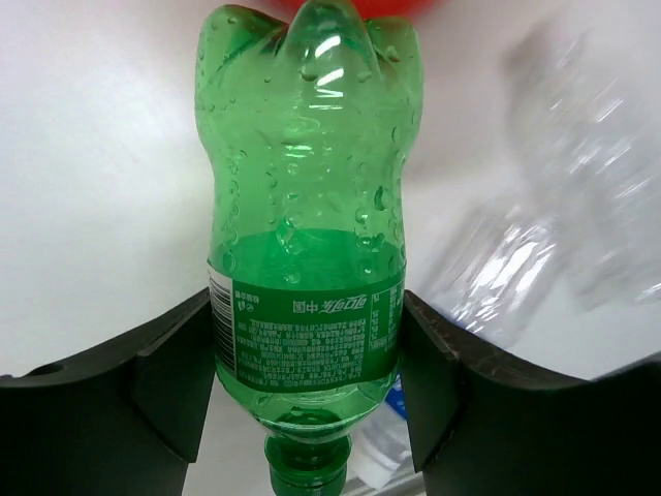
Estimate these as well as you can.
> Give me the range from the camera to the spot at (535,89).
294 mm
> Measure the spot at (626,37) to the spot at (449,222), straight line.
206 mm
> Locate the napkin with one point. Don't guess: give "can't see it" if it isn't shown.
can't see it
